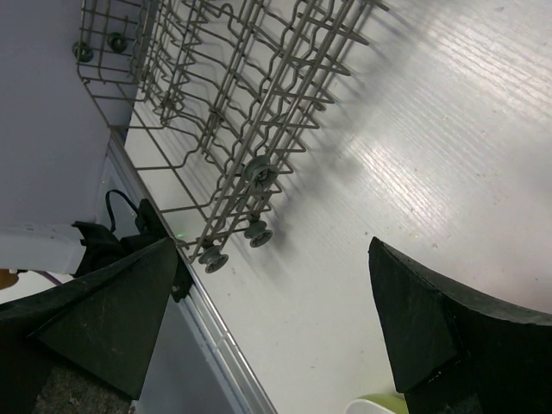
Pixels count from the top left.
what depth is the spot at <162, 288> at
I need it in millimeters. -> 133 mm
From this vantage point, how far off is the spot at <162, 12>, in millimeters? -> 526 mm
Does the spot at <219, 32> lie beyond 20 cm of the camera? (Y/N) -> Y
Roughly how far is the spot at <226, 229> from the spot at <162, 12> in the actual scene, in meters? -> 0.371 m
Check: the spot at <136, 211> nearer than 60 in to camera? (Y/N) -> Y
